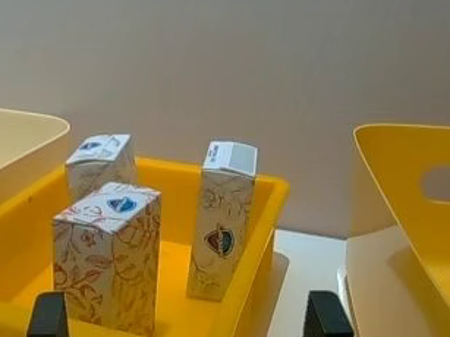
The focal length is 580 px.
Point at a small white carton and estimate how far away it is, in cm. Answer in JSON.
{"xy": [229, 169], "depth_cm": 37.1}
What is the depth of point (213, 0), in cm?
48.4
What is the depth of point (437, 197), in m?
0.473
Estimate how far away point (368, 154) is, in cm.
43.3
